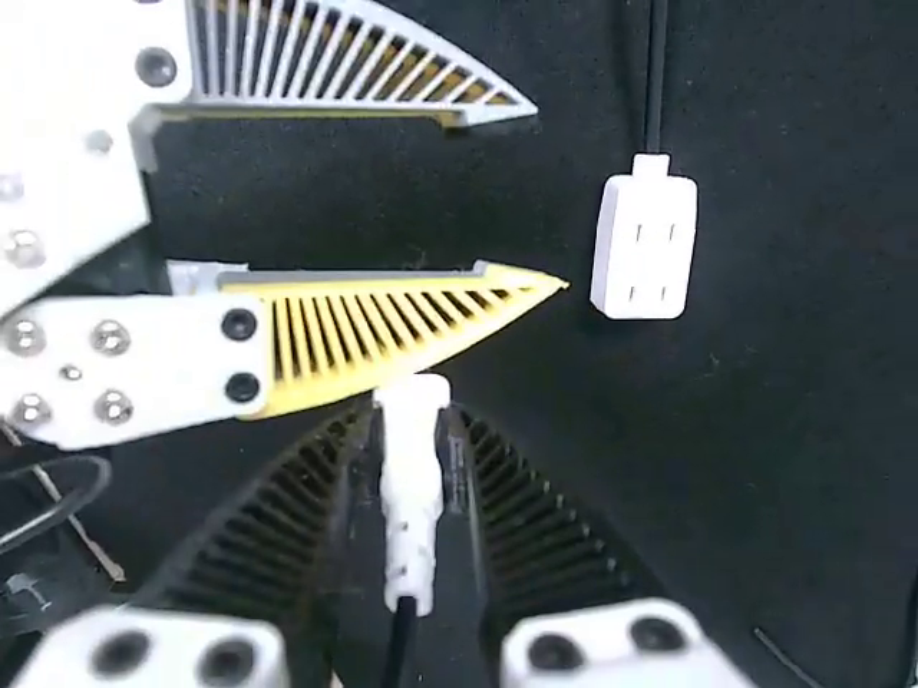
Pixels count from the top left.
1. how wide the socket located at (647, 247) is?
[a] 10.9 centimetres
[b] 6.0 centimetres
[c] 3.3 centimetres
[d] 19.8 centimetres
c
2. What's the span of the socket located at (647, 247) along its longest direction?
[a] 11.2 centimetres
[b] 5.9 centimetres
b
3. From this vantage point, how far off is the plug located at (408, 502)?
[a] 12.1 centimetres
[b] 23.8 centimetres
a
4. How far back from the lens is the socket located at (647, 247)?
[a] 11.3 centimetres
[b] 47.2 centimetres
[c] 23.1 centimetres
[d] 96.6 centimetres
c
